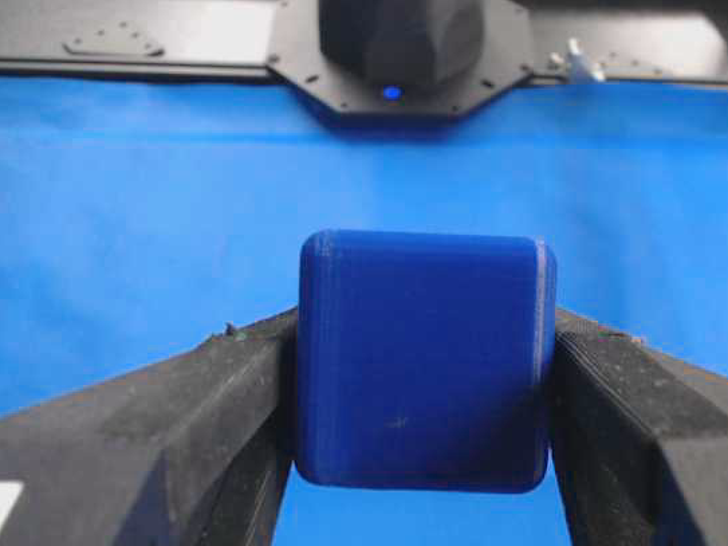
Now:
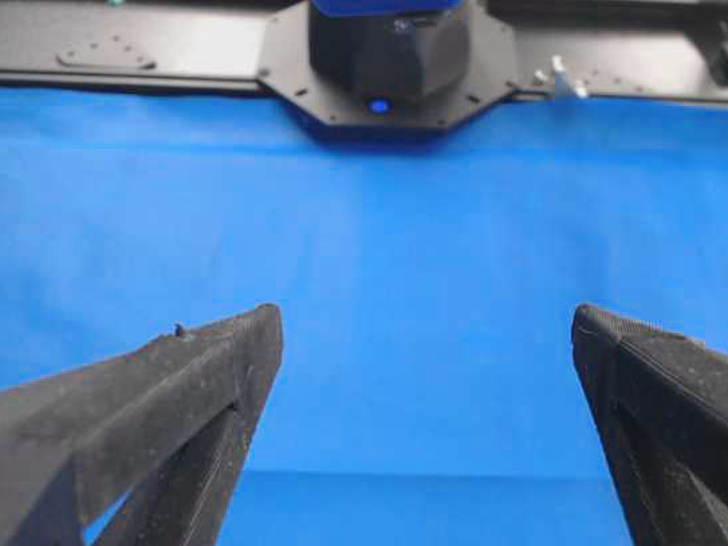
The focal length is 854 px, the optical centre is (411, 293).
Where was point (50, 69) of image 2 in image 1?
[57, 57]
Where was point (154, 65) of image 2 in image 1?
[163, 52]
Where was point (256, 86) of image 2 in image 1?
[266, 73]
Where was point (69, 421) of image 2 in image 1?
on the gripper
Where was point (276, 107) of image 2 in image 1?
[287, 96]
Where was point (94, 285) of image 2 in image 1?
[103, 280]
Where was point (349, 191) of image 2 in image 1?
[360, 181]
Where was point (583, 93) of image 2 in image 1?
[600, 76]
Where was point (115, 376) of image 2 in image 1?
on the gripper
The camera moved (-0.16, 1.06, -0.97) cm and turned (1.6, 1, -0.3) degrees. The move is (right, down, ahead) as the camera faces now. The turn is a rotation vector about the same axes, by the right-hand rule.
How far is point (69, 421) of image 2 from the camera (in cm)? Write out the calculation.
Same point in image 1: it moves with the camera, so can't triangulate
Estimated depth ~ 9.9 cm
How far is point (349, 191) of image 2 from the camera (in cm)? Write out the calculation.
Same point in image 1: (360, 181)
Lens distortion: small
With the camera's turn undone = (360, 181) rotated by (-1.6, -1, 0.3) degrees = (346, 205)
Shift in y = 205 - 191 = 14 px
Pixels from centre = 205 - 293 = -88 px
Depth = (focal length * move down - pixels from centre * move ahead) / shift = (854 * 1.06 - (-88) * (-0.97)) / 14 = (905.24 - 85.36) / 14 = 819.88 / 14 = 58.6 cm
